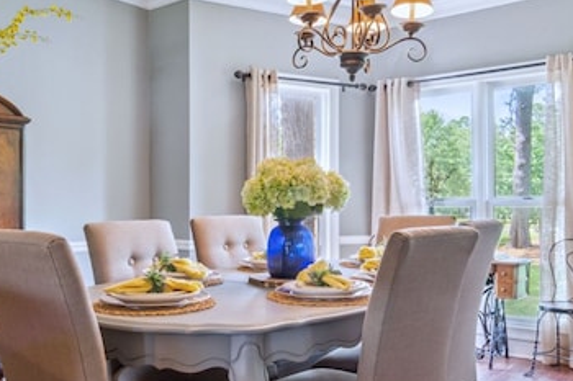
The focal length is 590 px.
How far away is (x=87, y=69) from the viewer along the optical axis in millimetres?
4006

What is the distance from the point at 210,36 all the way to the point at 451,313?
3.04 meters

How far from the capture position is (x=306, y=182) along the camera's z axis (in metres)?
2.22

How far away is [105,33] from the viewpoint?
163 inches

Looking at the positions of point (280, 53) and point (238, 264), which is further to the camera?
point (280, 53)

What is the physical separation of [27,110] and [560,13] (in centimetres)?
362

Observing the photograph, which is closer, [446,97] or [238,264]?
[238,264]

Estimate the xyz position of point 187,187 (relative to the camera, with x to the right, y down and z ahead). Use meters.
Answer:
(-0.70, -0.02, 4.16)

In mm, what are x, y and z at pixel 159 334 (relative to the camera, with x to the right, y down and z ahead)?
(-340, 385, 1551)

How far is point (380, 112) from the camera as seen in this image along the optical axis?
4.75 meters

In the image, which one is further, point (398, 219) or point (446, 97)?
point (446, 97)

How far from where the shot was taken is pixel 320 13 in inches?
97.8

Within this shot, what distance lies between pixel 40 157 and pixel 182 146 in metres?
0.97

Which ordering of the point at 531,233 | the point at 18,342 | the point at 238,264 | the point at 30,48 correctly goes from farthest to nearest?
the point at 531,233, the point at 30,48, the point at 238,264, the point at 18,342

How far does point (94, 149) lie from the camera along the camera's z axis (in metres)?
4.02

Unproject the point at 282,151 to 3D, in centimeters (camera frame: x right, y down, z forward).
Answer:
(-4, -31, 465)

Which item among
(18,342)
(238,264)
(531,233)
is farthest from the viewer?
(531,233)

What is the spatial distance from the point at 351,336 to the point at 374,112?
3361 mm

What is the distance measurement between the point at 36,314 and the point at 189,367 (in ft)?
1.34

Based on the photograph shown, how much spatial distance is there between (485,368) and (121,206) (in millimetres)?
2736

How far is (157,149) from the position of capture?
14.3 feet

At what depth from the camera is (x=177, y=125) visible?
4.23 metres

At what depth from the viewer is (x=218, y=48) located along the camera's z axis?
4.33 m
